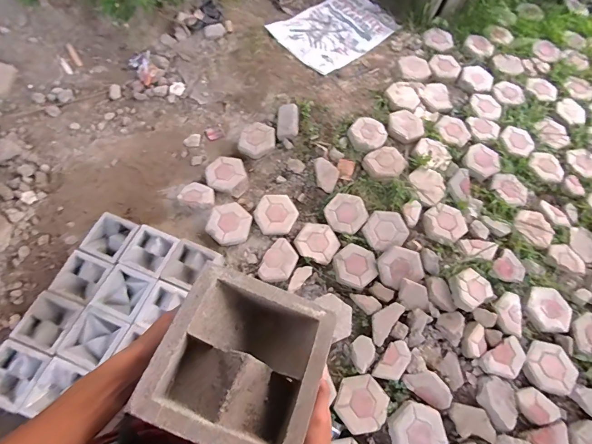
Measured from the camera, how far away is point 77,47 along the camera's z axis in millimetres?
2111

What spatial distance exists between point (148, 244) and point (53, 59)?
134.2 cm

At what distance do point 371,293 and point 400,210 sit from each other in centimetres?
45.4

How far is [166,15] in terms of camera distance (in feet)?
7.161

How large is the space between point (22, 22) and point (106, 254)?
1.564 meters

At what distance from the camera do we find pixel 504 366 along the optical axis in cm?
139.0

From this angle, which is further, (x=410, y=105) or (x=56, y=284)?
(x=410, y=105)

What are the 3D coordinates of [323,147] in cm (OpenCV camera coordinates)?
(15.2, -41.0, 184.2)

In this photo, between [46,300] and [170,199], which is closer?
[46,300]

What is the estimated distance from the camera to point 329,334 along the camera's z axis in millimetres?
445

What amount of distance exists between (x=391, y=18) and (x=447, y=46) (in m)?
0.486

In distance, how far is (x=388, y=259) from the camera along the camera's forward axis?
157.6 centimetres

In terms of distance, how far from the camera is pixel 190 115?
1.959 meters

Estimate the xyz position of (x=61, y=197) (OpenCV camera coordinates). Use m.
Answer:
(-1.175, -0.122, 1.667)

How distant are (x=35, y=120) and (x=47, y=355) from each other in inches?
49.66

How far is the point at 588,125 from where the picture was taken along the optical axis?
2036 mm

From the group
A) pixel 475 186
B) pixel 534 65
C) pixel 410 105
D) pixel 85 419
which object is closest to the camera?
pixel 85 419

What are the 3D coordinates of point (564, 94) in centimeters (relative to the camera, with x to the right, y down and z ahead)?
(171.5, -81.4, 213.1)

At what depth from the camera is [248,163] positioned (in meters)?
1.844

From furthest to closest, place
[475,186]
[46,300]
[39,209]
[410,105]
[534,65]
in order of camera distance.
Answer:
[534,65] > [410,105] > [475,186] > [39,209] > [46,300]

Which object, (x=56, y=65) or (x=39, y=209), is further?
(x=56, y=65)

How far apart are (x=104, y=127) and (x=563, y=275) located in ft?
8.331

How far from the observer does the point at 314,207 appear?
5.676 ft
